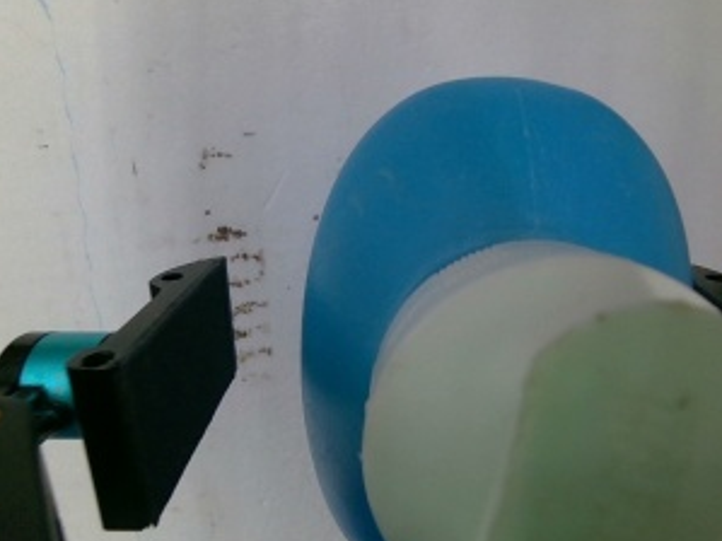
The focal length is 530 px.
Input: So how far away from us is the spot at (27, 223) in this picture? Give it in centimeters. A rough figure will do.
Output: The z-distance from the camera to the spot at (27, 223) is 24 centimeters.
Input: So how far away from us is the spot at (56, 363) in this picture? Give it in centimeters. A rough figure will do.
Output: The z-distance from the camera to the spot at (56, 363) is 8 centimeters.
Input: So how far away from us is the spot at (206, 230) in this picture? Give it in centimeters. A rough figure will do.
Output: The z-distance from the camera to the spot at (206, 230) is 23 centimeters.
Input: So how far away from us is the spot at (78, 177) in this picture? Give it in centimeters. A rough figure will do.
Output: The z-distance from the camera to the spot at (78, 177) is 23 centimeters.
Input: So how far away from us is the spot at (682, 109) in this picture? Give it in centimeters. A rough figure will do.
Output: The z-distance from the camera to the spot at (682, 109) is 21 centimeters.
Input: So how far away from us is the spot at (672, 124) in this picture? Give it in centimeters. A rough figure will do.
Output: The z-distance from the camera to the spot at (672, 124) is 21 centimeters.
